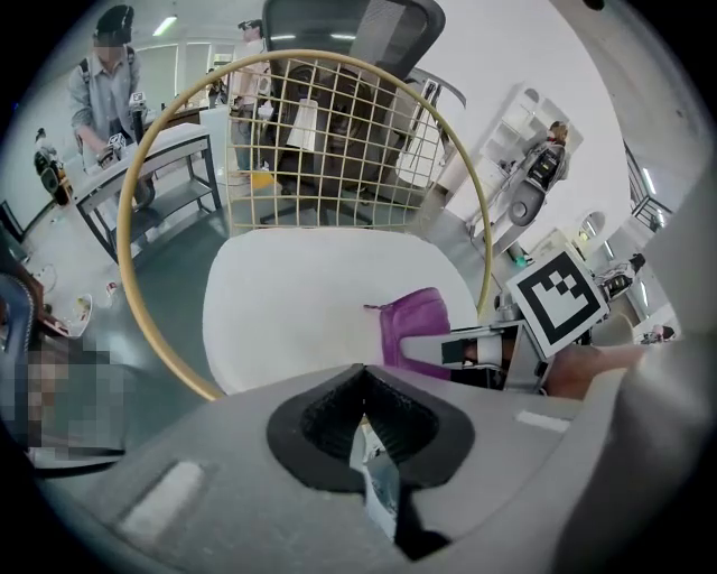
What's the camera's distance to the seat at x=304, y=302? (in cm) 19.8 cm.
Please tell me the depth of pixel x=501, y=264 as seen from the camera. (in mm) 1605 mm, roughly.
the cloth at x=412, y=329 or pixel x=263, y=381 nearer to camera The closer one is pixel x=263, y=381.
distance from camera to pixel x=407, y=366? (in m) Maybe 0.175 m.
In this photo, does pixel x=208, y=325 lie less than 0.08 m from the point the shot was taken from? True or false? False
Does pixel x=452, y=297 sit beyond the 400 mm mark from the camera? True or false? False
